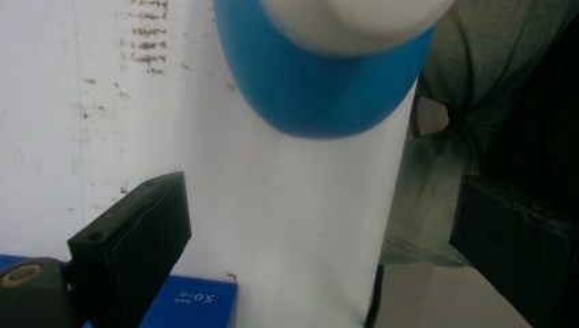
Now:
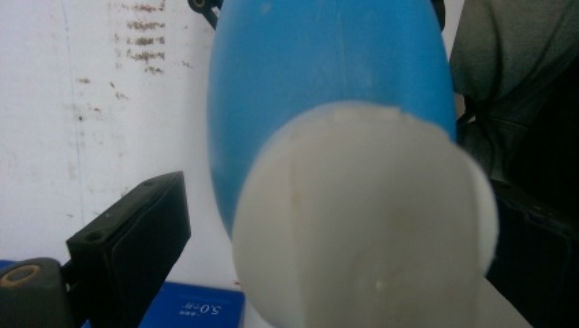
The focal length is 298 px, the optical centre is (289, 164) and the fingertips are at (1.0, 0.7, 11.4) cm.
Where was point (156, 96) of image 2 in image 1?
[156, 95]
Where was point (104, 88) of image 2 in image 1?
[109, 87]
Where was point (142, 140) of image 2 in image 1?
[143, 136]
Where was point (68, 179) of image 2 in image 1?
[71, 174]
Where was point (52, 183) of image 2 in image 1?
[55, 178]
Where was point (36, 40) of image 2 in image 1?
[48, 44]
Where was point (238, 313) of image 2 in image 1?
[231, 301]
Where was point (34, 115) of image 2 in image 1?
[42, 113]
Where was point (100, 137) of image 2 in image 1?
[103, 133]
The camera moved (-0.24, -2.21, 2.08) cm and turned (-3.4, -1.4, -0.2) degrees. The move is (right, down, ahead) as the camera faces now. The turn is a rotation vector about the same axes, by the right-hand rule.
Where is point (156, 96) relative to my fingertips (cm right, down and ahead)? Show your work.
In image 1: (156, 95)
Lens distortion: small
Corrected for the turn = (156, 95) rotated by (3.4, 1.4, 0.2) degrees = (163, 76)
Disparity in y = 76 - 96 = -20 px
Pixels from centre = 76 - 164 = -88 px
Depth = (focal length * move down - pixels from centre * move ahead) / disparity = (298 * (-2.21) - (-88) * 2.08) / (-20) = (-658.58 - (-183.04)) / (-20) = -475.54 / (-20) = 23.8 cm
Right of the camera: about -10.8 cm
Down from the camera: about -5.5 cm
From the fingertips = (right, down, depth) - fingertips = (-10.8, -5.5, 23.8) - (1.0, 0.7, 11.4) = (-11.8, -6.2, 12.4) cm
Between the fingers? no
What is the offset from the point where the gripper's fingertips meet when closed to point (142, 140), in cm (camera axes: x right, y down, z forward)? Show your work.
In image 1: (143, 136)
Lens distortion: small
Corrected for the turn = (143, 136) rotated by (3.4, 1.4, 0.2) degrees = (151, 118)
Disparity in y = 118 - 140 = -22 px
Pixels from centre = 118 - 164 = -46 px
Depth = (focal length * move down - pixels from centre * move ahead) / disparity = (298 * (-2.21) - (-46) * 2.08) / (-22) = (-658.58 - (-95.68)) / (-22) = -562.9 / (-22) = 25.6 cm
Right of the camera = (x - centre x) * depth / focal length = (142 - 289) * 25.6 / 298 = -12.6 cm
Down from the camera = (y - centre y) * depth / focal length = (140 - 164) * 25.6 / 298 = -2.1 cm
From the fingertips = (right, down, depth) - fingertips = (-12.6, -2.1, 25.6) - (1.0, 0.7, 11.4) = (-13.6, -2.8, 14.2) cm
Between the fingers? no
